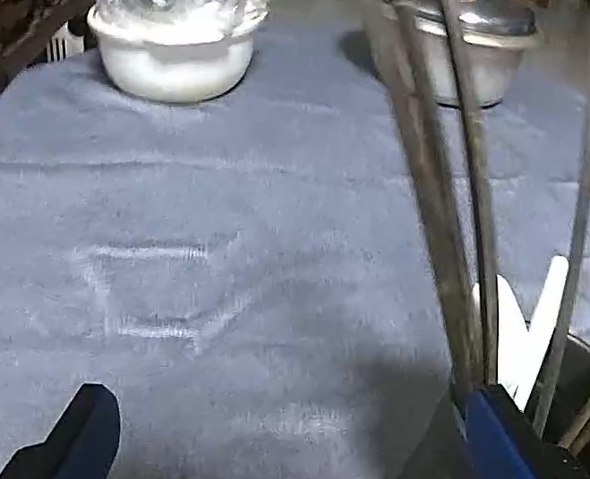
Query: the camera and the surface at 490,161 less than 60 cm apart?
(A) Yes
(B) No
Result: (A)
